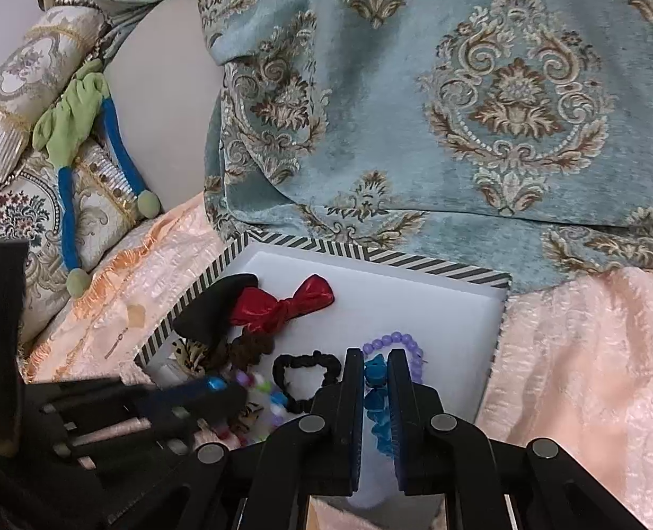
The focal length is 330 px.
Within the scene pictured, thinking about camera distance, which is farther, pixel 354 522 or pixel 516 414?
pixel 516 414

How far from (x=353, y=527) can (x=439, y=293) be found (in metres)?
0.221

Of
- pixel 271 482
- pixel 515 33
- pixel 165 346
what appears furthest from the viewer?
pixel 165 346

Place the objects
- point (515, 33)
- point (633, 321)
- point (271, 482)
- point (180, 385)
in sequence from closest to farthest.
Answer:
point (271, 482)
point (180, 385)
point (633, 321)
point (515, 33)

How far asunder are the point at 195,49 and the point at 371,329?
0.560m

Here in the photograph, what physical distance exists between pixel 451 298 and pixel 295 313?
0.153 metres

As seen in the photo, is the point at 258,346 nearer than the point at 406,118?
Yes

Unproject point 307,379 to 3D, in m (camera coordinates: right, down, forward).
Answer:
(-0.018, 0.100, 0.274)

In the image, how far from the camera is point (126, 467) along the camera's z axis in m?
0.086

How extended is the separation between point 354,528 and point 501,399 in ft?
0.482

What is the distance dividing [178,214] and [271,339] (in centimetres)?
43.8

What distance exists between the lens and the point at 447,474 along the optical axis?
6.1 cm

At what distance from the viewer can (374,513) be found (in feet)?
0.571

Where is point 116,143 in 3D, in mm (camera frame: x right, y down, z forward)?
(-573, -324, 703)

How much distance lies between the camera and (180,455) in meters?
0.104

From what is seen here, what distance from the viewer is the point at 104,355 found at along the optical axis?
387mm

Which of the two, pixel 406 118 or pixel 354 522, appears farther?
pixel 406 118

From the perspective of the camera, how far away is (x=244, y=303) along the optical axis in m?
0.334

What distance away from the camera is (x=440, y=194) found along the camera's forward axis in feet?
1.120

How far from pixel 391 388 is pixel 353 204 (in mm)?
335

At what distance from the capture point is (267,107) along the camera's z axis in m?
0.422

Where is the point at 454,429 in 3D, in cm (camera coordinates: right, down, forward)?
(3.1, 4.2, 7.0)

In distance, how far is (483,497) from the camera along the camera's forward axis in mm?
47
